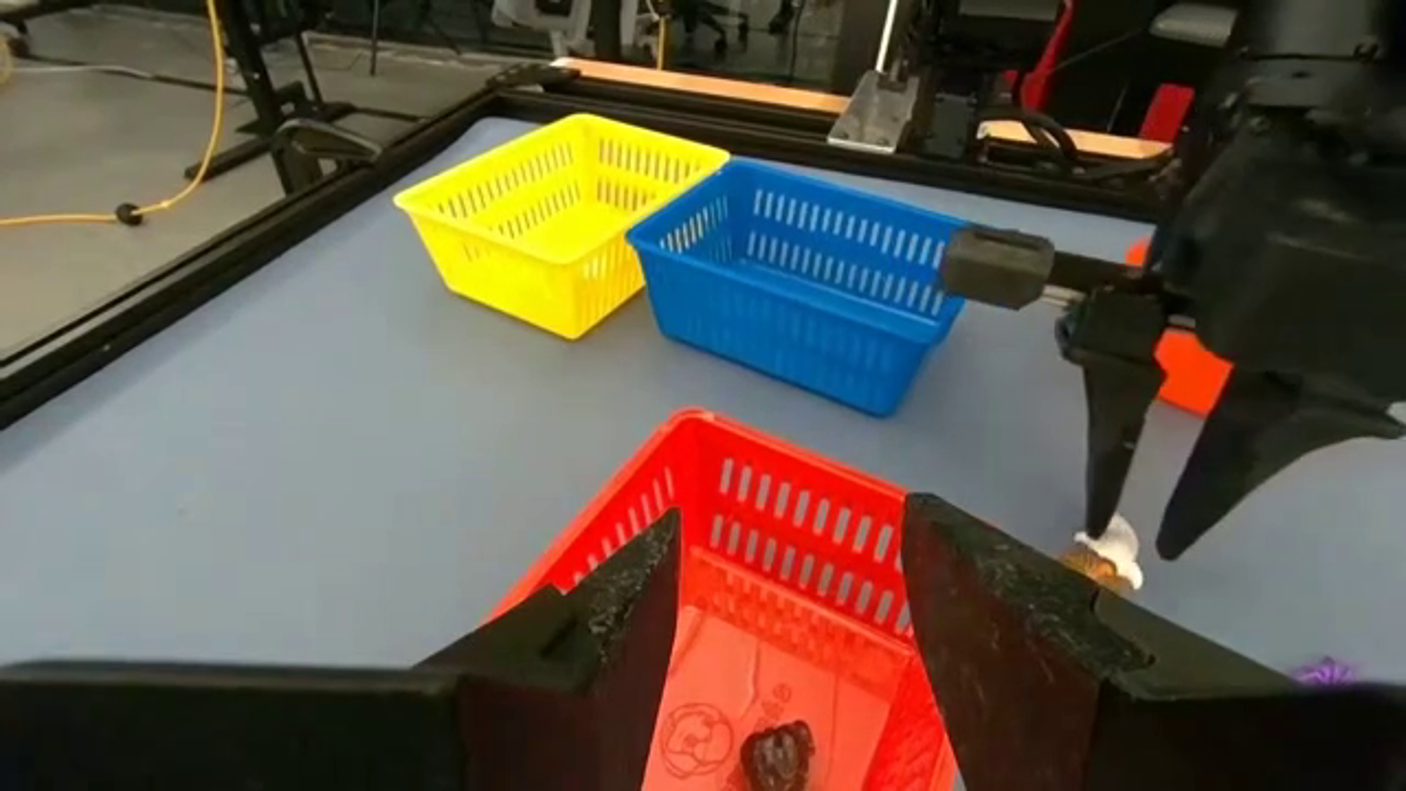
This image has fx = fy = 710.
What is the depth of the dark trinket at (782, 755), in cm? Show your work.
Actual span ≈ 2.1 cm
Edge pixels: (741, 755), (811, 755)
Apparent span = 811 − 741 = 70 px
Depth = focal length × actual span ÷ apparent span = 710 × 2.1 ÷ 70 = 21.3 cm
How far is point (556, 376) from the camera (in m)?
0.341
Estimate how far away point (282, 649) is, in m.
0.232
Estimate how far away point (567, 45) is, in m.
2.444
